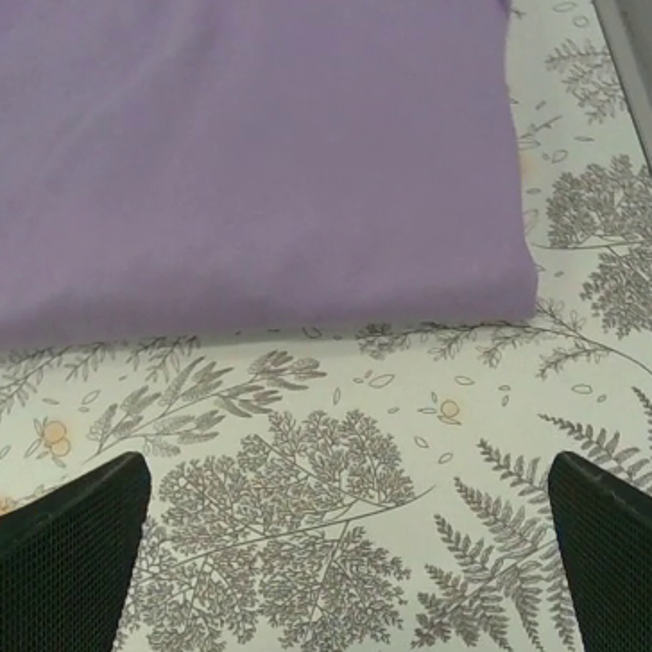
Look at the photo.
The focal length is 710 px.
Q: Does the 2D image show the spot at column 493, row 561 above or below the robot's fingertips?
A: below
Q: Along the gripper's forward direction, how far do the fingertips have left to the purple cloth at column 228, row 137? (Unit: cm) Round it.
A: 20 cm
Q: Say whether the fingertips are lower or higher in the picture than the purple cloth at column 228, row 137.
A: lower
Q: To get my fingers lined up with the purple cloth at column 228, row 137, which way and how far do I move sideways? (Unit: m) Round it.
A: 0.05 m to the left
